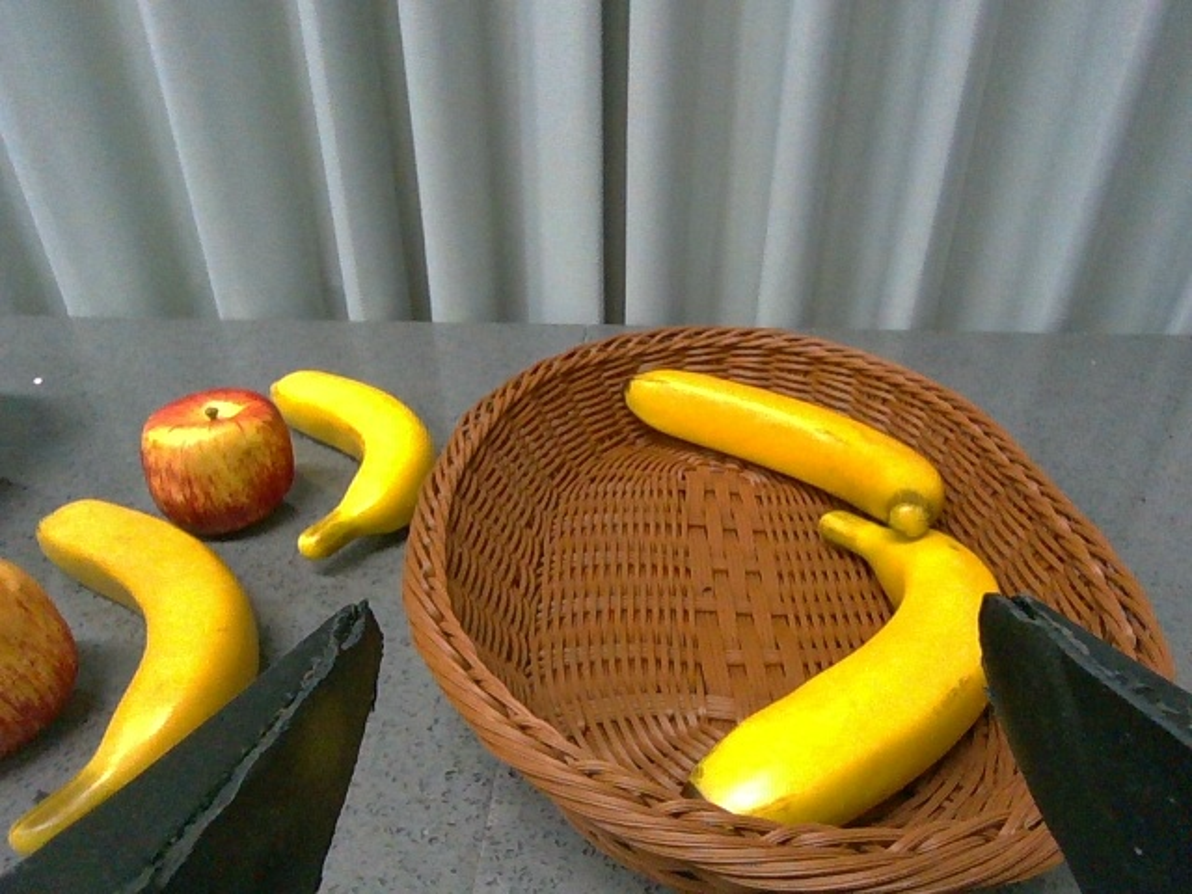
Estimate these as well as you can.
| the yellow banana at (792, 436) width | 3.9cm |
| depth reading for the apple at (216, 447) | 35.3cm |
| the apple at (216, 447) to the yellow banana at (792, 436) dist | 28.2cm |
